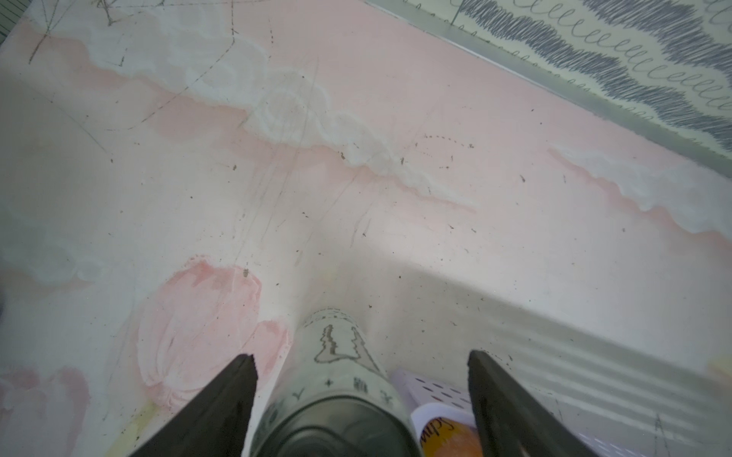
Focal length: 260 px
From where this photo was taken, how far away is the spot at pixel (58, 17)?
22.4 centimeters.
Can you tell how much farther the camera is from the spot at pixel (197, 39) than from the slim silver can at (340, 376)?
15.3 centimeters.
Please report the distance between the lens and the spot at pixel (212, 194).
22.1 centimeters.
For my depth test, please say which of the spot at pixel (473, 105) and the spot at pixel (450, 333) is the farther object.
The spot at pixel (473, 105).
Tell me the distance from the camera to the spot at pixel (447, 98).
26.6 centimeters.
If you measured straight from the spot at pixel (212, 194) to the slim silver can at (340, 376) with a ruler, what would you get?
19.4 centimeters.
